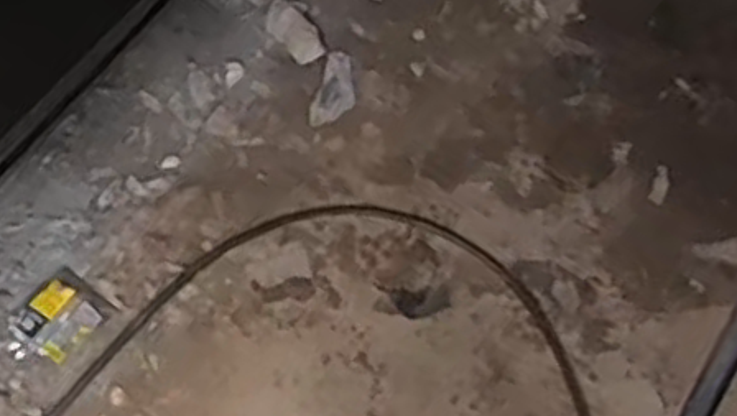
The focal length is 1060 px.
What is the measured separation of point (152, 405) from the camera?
1.527 meters

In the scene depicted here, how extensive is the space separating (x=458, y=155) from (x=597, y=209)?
0.248 metres

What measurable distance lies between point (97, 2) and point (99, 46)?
7.4cm

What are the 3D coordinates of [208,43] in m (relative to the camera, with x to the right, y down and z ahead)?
(-0.280, -0.287, 1.840)

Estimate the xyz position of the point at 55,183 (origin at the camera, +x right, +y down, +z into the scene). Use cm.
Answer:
(-50.1, -3.9, 167.9)

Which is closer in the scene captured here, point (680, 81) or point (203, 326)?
point (203, 326)

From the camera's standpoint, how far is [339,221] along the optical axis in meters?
1.709

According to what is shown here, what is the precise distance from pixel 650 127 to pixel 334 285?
64.0cm

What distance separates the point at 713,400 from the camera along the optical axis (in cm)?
52.8

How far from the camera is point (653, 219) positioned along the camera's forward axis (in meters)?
1.796

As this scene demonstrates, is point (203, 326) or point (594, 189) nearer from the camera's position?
point (203, 326)

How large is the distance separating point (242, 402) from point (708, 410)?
1.085 meters

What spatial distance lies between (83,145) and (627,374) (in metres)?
0.935

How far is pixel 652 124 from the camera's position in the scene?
1.872m

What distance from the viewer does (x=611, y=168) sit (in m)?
1.833

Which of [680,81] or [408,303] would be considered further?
[680,81]

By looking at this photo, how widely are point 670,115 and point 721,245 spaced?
251 mm

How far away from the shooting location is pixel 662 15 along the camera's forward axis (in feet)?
6.435

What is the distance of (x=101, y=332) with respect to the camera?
1.572 metres

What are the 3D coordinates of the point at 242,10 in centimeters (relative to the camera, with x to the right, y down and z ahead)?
(-22.5, -35.3, 188.4)

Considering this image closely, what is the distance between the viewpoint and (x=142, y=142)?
1727 mm
